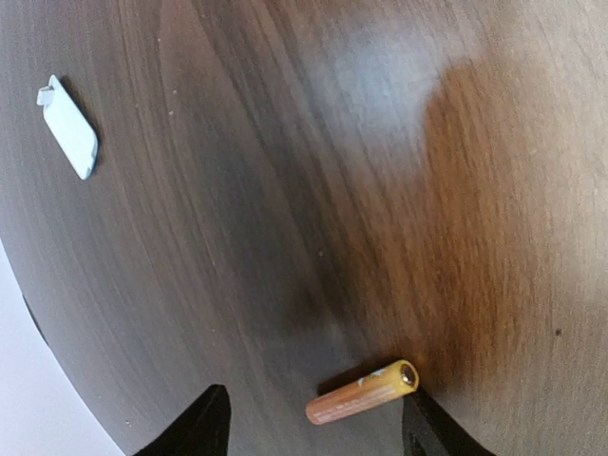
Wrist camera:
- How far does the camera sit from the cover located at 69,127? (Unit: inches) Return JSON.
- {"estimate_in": 4.6}
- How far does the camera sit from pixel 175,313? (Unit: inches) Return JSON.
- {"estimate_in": 5.1}
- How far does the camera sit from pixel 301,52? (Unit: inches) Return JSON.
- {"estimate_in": 2.8}
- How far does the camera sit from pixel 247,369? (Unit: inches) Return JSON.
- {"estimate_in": 4.8}
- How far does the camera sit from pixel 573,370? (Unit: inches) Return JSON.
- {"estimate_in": 2.6}
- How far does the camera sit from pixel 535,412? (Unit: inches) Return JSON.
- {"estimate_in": 3.0}
